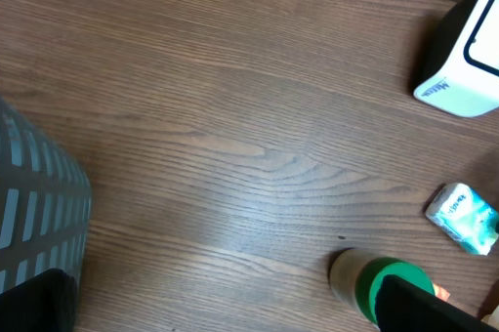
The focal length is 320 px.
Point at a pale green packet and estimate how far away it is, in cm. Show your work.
Location: (460, 211)
Edge pixels: (451, 236), (482, 200)
Span in the image = √((482 − 451)² + (236 − 200)²) = 48 px
Actual span ≈ 5.5 cm
Depth = focal length × actual span ÷ span in the image = 320 × 5.5 ÷ 48 = 36.7 cm
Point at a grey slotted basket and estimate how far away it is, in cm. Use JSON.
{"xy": [34, 198], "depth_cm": 17.7}
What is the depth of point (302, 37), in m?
0.388
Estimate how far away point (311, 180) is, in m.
0.375
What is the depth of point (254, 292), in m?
0.357
